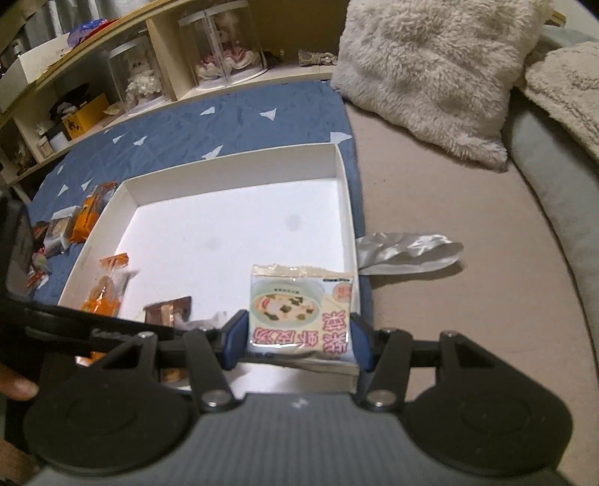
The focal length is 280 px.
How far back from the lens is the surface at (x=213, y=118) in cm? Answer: 49.3 centimeters
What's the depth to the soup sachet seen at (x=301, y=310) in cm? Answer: 13.0 centimeters
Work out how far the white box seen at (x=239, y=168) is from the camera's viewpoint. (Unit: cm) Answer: 34.2 centimeters
